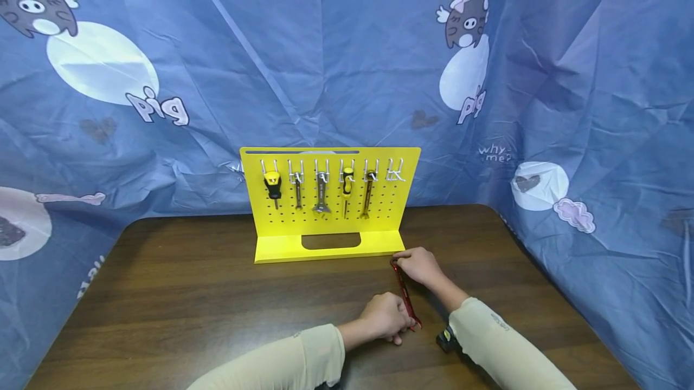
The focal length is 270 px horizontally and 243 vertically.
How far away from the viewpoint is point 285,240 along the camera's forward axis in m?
0.67

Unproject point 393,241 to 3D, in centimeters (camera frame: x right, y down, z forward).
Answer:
(11.1, 12.9, 69.5)

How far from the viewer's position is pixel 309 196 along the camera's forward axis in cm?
60.7

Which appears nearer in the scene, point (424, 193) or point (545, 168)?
point (545, 168)

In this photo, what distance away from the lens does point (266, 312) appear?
1.739ft

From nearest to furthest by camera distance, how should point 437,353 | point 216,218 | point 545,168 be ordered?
1. point 437,353
2. point 545,168
3. point 216,218

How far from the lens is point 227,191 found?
0.62 m

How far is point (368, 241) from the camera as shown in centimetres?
68.8

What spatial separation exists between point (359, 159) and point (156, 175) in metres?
0.43

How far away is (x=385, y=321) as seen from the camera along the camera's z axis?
0.46 meters

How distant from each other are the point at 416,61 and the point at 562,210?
46.3cm

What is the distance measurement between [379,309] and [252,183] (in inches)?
14.45

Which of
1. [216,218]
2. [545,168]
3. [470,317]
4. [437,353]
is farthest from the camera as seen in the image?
[216,218]

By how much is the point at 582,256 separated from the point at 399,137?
45.5 centimetres

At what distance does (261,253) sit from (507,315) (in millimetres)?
548

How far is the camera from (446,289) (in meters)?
0.49

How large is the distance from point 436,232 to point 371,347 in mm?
370

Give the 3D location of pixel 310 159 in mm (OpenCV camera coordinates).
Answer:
(-78, -81, 543)

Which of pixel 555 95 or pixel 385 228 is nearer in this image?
pixel 555 95

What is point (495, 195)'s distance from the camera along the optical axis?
777 mm

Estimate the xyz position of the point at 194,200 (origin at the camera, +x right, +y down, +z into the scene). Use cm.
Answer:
(-35.2, 1.1, 61.8)

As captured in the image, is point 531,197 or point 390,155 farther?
point 531,197

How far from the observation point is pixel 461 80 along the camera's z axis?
0.49 metres
